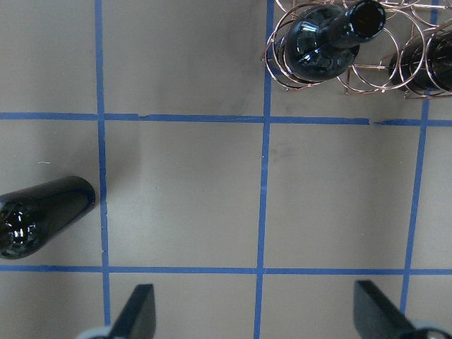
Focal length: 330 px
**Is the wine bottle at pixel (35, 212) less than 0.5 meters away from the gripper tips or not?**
yep

